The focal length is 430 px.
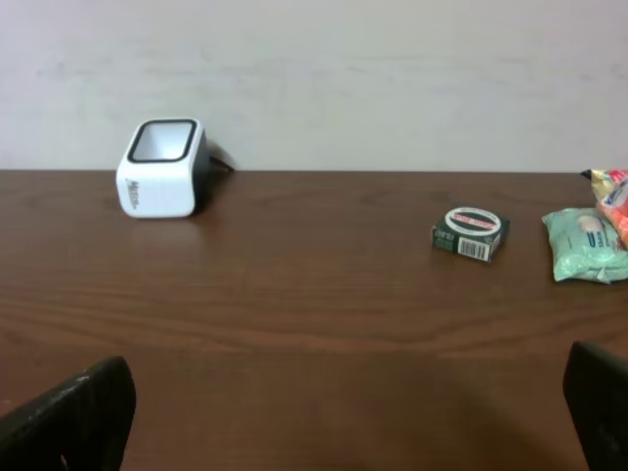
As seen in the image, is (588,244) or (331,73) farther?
(331,73)

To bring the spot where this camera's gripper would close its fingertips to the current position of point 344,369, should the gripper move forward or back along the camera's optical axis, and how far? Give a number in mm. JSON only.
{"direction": "forward", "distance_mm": 216}

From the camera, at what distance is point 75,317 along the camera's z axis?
379 mm

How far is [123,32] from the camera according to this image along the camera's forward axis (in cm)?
55.4

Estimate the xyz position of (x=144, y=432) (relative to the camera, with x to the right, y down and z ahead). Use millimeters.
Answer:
(-109, 127, 279)

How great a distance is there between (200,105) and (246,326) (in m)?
0.363

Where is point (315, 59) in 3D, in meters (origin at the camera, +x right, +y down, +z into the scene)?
(0.003, -0.226, 0.545)

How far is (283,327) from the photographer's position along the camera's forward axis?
0.353 meters

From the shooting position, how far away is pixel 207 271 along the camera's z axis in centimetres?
42.7

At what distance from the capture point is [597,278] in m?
0.364

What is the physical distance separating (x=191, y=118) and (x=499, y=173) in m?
0.444

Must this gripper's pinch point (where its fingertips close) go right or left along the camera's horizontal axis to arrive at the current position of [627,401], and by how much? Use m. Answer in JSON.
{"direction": "right", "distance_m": 0.050}

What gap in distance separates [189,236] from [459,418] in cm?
34.0

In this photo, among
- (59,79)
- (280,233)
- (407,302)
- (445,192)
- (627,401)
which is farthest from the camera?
(59,79)

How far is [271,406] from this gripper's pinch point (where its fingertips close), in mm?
213

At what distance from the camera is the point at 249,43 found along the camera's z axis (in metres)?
0.545

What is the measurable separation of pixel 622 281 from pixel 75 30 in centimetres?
69.4

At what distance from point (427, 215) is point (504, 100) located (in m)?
0.200

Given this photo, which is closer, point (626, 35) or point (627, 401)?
point (627, 401)

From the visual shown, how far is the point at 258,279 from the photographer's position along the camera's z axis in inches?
16.22

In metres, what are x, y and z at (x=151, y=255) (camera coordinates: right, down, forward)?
(-0.170, 0.021, 0.456)

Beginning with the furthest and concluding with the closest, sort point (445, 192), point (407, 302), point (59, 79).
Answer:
point (59, 79) → point (445, 192) → point (407, 302)

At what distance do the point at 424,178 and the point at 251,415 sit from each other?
41.6 centimetres

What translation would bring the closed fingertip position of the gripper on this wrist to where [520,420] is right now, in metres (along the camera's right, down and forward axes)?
(0.128, 0.085, 0.171)

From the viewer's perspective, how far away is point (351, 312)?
1.193ft

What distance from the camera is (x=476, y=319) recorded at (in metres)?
0.346
